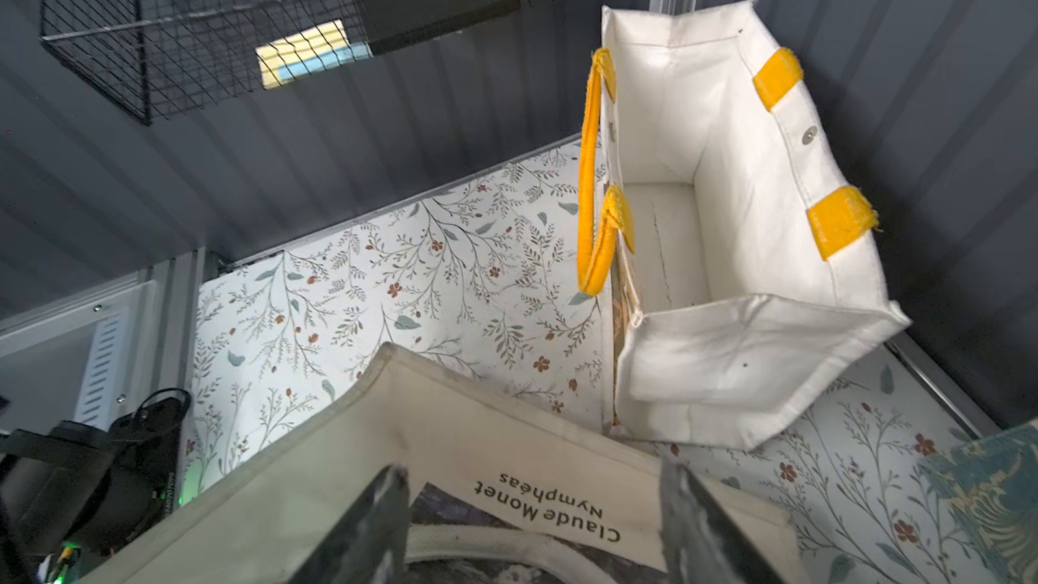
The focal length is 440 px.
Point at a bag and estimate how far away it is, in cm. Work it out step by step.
Pixel: (767, 266)
Endpoints: (678, 16), (775, 433)
Apparent size = sqrt((775 - 678)^2 + (433 - 16)^2) = 428 px
Actual size ≈ 35.4 cm
Depth = focal length * actual size / apparent size = 440 * 35.4 / 428 = 36.4 cm
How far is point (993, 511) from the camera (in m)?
0.35
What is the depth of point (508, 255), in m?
0.56
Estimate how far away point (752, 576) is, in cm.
6.4
